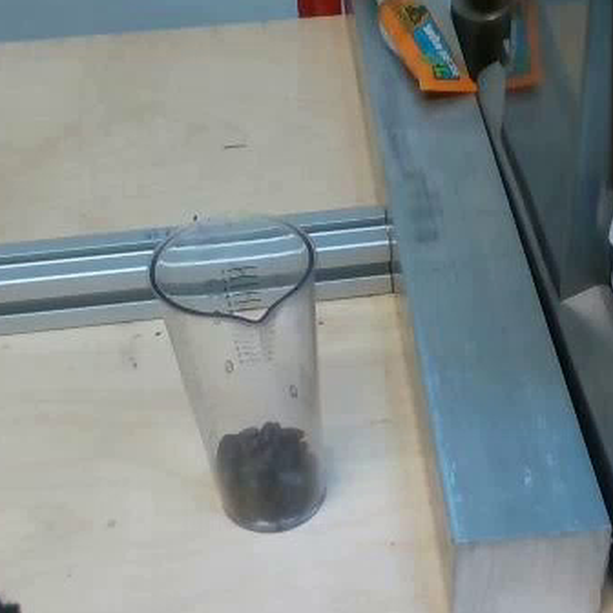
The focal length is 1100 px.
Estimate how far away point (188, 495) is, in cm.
42.8
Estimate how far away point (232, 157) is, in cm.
58.8
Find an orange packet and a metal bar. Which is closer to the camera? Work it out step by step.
Orange packet: at (411, 30), depth ~ 54.7 cm
Metal bar: at (86, 280), depth ~ 47.9 cm
Comparison: 47.9 < 54.7
Closer: metal bar
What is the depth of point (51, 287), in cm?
47.9
